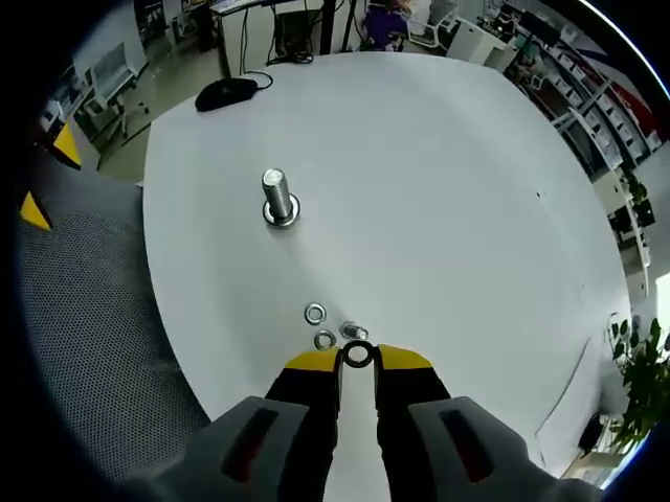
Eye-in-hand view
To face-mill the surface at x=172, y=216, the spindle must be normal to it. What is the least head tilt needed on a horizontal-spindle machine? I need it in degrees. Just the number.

90

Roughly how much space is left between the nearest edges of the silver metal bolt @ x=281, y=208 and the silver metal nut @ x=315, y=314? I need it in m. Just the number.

0.072

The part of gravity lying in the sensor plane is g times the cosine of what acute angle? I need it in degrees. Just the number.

72

